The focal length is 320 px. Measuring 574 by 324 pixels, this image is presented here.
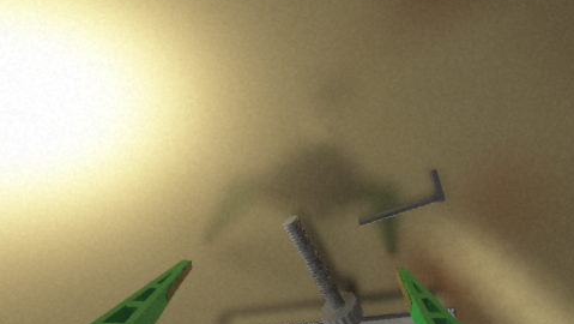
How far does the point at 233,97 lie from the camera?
0.143 metres

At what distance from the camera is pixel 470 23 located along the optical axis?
123mm

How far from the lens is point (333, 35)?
0.132m

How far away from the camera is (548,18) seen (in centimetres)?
11.9

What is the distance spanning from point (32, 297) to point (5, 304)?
0.017 metres

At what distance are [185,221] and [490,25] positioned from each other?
163mm

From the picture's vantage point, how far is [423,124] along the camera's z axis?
0.134 meters

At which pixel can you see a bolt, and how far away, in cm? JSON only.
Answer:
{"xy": [338, 307], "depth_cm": 14.5}

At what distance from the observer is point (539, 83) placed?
0.408 ft

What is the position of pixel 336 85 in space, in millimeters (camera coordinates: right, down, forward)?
(22, -33, 136)

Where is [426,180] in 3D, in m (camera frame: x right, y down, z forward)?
(0.064, 0.008, 0.140)

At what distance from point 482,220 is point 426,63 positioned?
0.077 m

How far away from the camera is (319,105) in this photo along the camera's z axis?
13.9 centimetres

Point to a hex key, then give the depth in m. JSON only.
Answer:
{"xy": [410, 205], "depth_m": 0.140}

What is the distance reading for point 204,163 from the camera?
5.99 inches

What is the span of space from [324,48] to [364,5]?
24 mm
